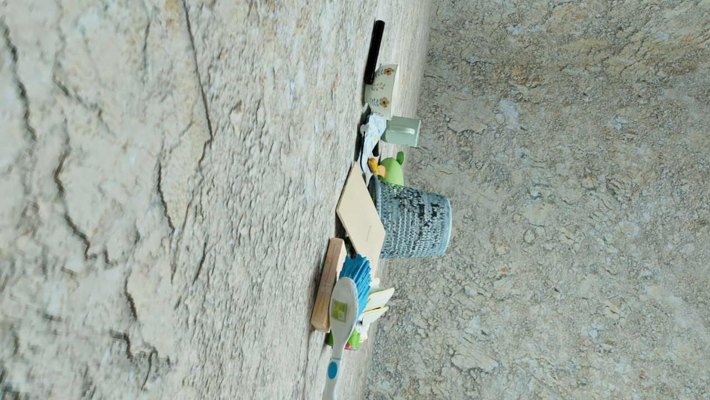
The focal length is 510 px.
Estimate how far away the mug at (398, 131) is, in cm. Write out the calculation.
Edge pixels: (382, 135), (417, 141)
Actual size across the line of sight ~ 10.6 cm
Size in pixels = sqrt((417 - 382)**2 + (141 - 135)**2) = 36 px
Depth = focal length * actual size / size in pixels = 510 * 10.6 / 36 = 150.2 cm
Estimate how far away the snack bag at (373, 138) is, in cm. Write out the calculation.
Edge pixels: (384, 118), (362, 171)
Actual size across the line of sight ~ 12.6 cm
Size in pixels = sqrt((384 - 362)**2 + (171 - 118)**2) = 57 px
Depth = focal length * actual size / size in pixels = 510 * 12.6 / 57 = 112.7 cm
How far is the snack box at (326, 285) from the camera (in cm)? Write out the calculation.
Edge pixels: (339, 238), (318, 330)
Actual size across the line of sight ~ 17.2 cm
Size in pixels = sqrt((339 - 318)**2 + (330 - 238)**2) = 94 px
Depth = focal length * actual size / size in pixels = 510 * 17.2 / 94 = 93.3 cm
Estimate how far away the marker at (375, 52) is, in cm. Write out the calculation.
Edge pixels: (380, 20), (367, 84)
Actual size across the line of sight ~ 13.0 cm
Size in pixels = sqrt((380 - 367)**2 + (84 - 20)**2) = 65 px
Depth = focal length * actual size / size in pixels = 510 * 13.0 / 65 = 102.0 cm
